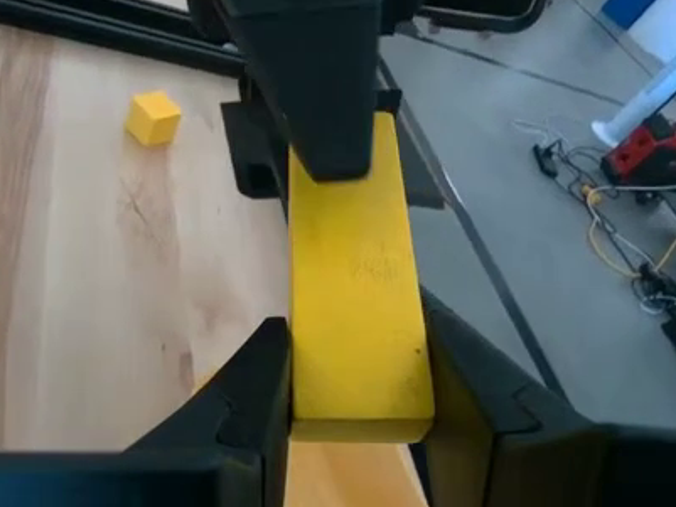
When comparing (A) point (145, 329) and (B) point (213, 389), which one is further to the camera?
(A) point (145, 329)

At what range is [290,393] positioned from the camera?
0.092 m

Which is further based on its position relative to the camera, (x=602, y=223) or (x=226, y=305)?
(x=602, y=223)

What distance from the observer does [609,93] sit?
11.396 feet

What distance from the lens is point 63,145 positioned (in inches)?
15.63

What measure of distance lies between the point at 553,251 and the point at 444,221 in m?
0.538

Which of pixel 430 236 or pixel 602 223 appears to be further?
pixel 602 223

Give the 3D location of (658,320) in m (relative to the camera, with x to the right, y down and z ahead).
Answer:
(1.285, 0.273, 2.318)

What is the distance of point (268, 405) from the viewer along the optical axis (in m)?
0.071

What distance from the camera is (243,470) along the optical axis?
0.049m

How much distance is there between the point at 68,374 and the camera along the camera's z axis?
0.293 m

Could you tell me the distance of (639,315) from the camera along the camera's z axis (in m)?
2.278

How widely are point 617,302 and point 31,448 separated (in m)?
2.365

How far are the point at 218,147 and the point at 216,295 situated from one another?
0.164 m

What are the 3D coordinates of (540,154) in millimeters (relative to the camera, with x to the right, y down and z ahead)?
(977, -484, 2757)

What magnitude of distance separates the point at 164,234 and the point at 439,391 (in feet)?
1.128

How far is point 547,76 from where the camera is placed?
11.398 ft

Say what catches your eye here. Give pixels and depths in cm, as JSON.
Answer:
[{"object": "yellow bar", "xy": [358, 288], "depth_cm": 11.0}]
